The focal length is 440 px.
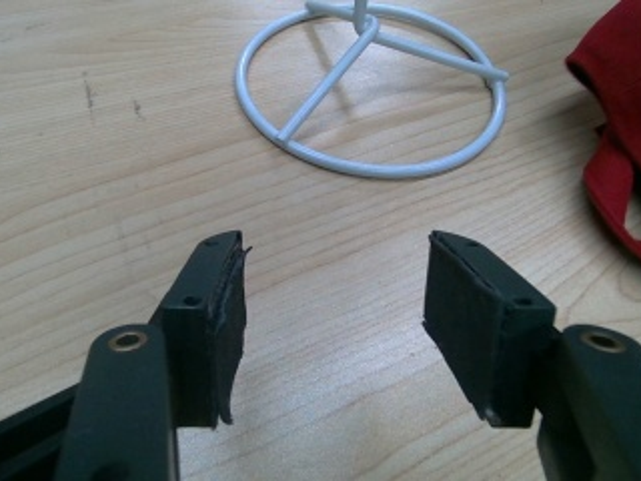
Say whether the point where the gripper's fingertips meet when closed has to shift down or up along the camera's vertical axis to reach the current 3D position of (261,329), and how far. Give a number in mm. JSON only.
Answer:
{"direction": "down", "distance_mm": 24}

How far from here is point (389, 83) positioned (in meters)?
0.227

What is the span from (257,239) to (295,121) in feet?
0.189

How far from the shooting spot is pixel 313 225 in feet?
0.568

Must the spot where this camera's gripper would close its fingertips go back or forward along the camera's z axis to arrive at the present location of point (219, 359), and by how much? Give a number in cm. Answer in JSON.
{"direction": "back", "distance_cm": 3.9}

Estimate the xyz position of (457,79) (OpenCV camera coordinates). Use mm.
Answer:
(72, -85, 233)

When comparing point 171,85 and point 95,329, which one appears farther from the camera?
point 171,85

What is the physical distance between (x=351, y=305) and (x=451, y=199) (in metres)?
0.068

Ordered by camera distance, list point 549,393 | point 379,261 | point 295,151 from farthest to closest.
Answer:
point 295,151, point 379,261, point 549,393

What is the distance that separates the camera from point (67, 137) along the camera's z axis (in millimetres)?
188

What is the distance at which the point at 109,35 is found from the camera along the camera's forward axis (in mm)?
233

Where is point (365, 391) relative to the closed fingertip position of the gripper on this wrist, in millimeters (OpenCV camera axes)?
(12, 42, 26)

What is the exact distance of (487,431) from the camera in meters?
0.135

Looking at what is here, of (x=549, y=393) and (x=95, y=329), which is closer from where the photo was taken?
(x=549, y=393)

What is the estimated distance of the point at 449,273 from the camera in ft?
0.297

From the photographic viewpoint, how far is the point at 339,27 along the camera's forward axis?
0.831ft

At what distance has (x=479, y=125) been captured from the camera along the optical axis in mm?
214

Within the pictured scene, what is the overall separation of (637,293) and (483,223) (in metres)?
0.059

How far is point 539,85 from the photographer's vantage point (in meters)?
0.236

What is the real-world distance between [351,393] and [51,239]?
125 millimetres

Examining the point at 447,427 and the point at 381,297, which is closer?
the point at 447,427

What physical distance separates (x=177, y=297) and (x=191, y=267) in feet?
0.037

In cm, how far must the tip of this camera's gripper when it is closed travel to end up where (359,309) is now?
4.7

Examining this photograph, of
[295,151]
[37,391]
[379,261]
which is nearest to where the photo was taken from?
[37,391]

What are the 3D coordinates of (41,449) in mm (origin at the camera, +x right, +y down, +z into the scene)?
(-40, 30, 58)

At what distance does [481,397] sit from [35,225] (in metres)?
0.167

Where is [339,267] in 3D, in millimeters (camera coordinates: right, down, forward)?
(7, 10, 163)
